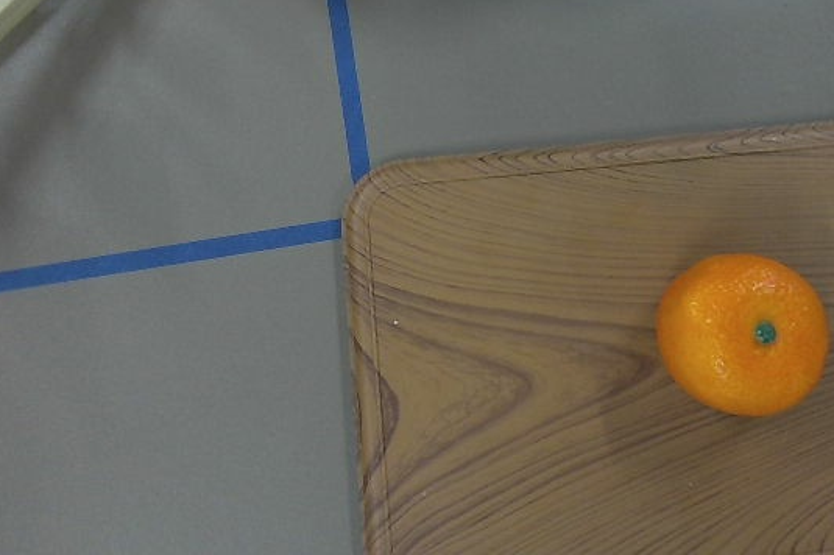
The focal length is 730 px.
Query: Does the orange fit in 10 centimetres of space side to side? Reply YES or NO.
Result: YES.
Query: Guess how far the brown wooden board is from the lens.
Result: The brown wooden board sits about 33.9 centimetres away.
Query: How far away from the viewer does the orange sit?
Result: About 30.2 centimetres from the camera.
